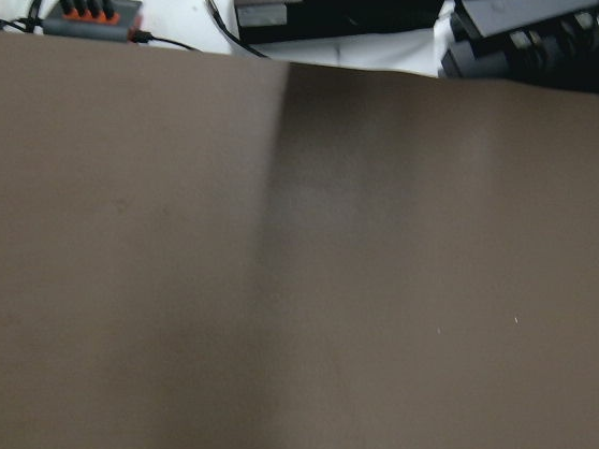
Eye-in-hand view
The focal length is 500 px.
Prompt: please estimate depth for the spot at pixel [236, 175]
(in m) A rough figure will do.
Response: 0.43 m

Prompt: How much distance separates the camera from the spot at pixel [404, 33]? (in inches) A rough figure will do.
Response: 23 in

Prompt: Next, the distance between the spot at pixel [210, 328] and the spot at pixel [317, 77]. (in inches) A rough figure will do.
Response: 9 in

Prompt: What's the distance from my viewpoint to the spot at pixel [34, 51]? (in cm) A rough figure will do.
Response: 45 cm

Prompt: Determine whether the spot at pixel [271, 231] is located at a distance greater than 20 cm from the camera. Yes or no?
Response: Yes

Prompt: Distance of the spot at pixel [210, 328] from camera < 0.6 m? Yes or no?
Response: Yes

